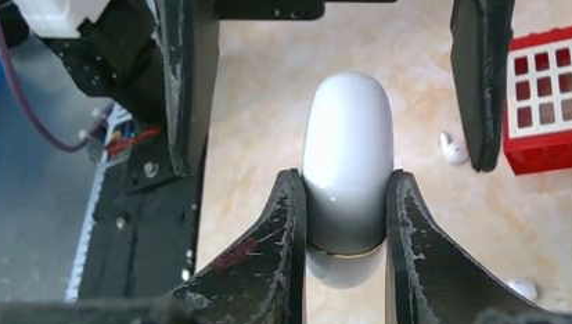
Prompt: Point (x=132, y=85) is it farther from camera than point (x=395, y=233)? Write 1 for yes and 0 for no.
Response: 1

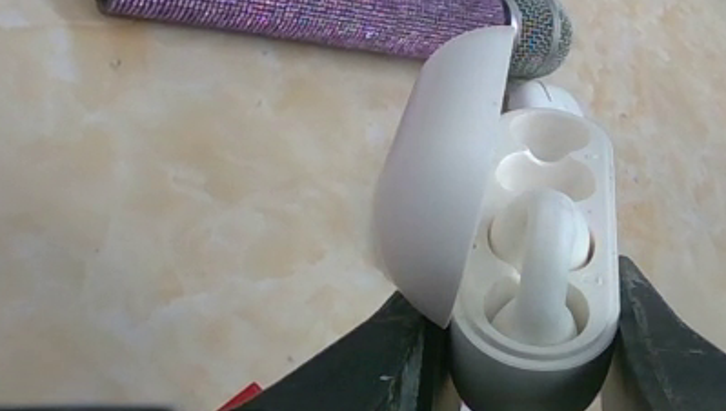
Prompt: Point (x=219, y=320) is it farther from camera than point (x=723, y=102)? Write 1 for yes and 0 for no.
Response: 0

